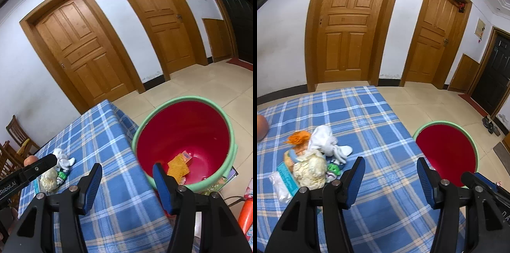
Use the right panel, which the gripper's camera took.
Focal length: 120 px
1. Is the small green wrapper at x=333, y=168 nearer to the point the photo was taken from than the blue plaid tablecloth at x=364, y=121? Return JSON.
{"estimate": true}
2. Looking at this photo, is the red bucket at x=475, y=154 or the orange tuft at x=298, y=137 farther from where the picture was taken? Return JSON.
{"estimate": "red bucket"}
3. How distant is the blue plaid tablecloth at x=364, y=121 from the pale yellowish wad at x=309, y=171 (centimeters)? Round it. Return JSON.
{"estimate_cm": 19}
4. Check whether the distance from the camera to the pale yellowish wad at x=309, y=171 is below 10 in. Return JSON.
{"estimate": true}
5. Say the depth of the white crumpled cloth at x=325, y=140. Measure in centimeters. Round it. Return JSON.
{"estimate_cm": 20}
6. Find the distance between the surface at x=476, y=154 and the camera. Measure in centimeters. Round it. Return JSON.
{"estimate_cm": 30}
